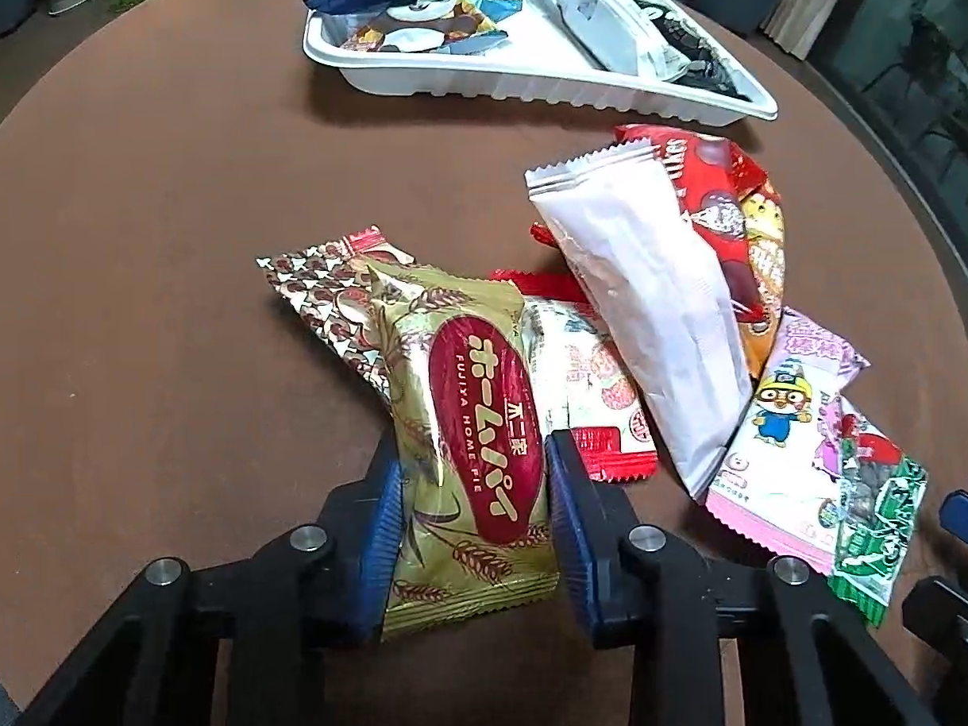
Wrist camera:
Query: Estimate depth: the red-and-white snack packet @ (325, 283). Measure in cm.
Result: Roughly 15.4 centimeters
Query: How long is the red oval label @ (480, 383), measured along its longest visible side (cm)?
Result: Roughly 5.7 centimeters
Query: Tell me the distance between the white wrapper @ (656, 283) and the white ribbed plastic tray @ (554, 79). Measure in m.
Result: Roughly 0.137 meters
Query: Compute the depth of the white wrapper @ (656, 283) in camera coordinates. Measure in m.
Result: Roughly 0.152 meters
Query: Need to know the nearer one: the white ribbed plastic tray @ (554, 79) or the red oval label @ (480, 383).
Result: The red oval label
